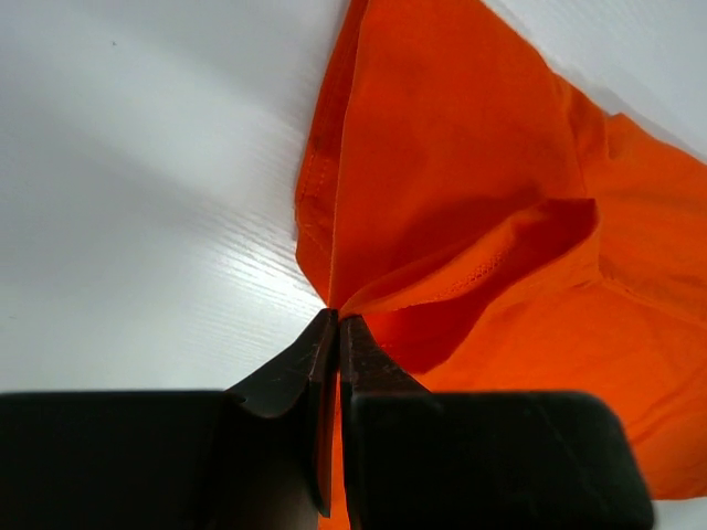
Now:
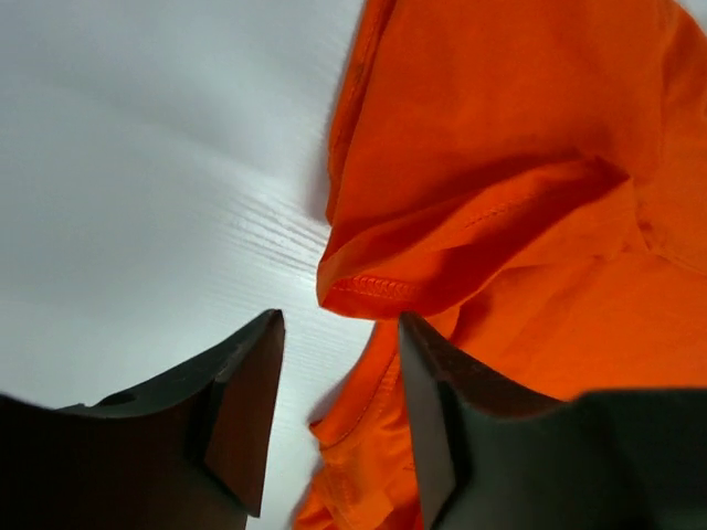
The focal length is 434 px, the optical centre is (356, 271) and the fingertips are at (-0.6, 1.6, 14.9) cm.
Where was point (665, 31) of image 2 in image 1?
[563, 94]
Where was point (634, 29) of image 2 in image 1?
[539, 94]
